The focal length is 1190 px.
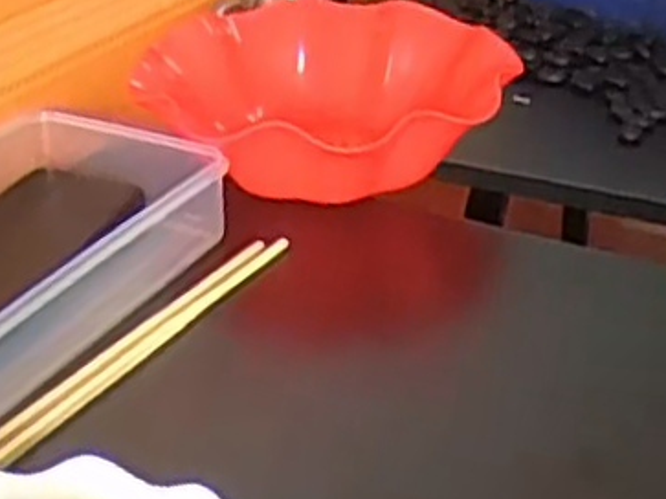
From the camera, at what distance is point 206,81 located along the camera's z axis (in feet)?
2.557

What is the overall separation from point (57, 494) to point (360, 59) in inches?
17.50

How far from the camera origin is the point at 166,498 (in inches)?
17.42

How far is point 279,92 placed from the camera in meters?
0.797

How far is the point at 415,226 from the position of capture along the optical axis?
68.3 cm

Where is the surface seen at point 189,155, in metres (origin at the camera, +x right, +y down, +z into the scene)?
(-0.083, -0.055, 0.684)

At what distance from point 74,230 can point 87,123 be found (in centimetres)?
7.6

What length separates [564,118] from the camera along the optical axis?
31.78 inches

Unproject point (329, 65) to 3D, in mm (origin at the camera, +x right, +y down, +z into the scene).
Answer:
(-3, -126, 807)

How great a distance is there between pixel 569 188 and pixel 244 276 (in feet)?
0.711

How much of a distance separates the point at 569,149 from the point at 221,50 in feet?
0.783

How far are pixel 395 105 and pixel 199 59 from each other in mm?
136

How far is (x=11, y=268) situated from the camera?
0.640 metres

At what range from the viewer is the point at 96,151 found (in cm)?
70.8

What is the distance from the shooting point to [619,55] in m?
0.878

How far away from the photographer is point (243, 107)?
784 millimetres

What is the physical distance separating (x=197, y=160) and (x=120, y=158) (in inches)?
2.15

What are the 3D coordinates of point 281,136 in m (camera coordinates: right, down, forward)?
(-0.028, -0.061, 0.637)
